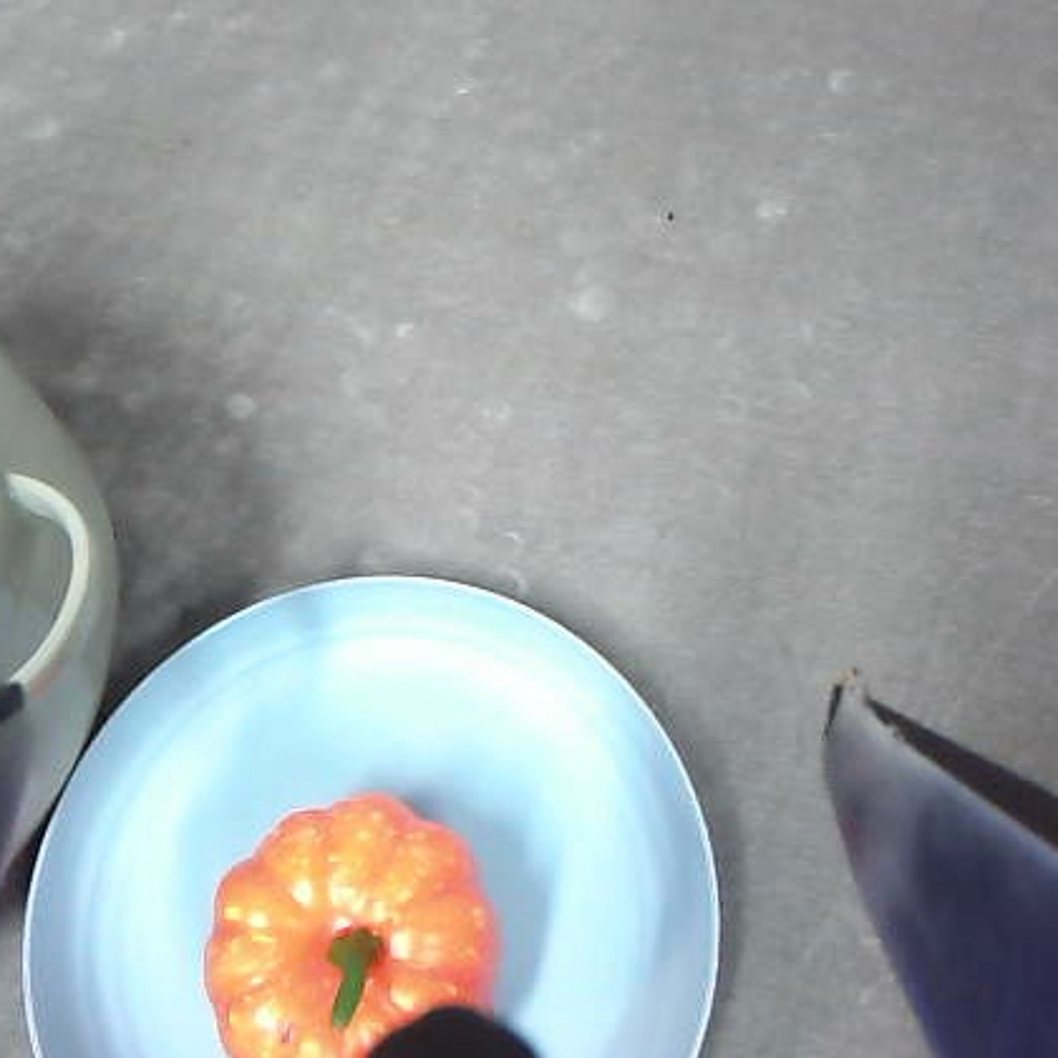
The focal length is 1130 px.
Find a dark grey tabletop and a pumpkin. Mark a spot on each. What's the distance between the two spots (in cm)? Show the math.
Dark grey tabletop: at (615, 197), depth: about 48.1 cm
Pumpkin: at (351, 938), depth: about 28.7 cm
Gap in the image plane: about 25.7 cm
Depth gap = 48.1 - 28.7 = 19.4 cm
Straight-line distance = sqrt(gap in the image plane^2 + depth gap^2) = sqrt(25.7^2 + 19.4^2) = 32.2 cm
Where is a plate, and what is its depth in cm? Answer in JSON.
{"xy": [540, 724], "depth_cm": 36.5}
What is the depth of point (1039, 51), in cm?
49.8
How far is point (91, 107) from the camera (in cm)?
53.6
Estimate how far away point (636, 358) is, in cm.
43.9
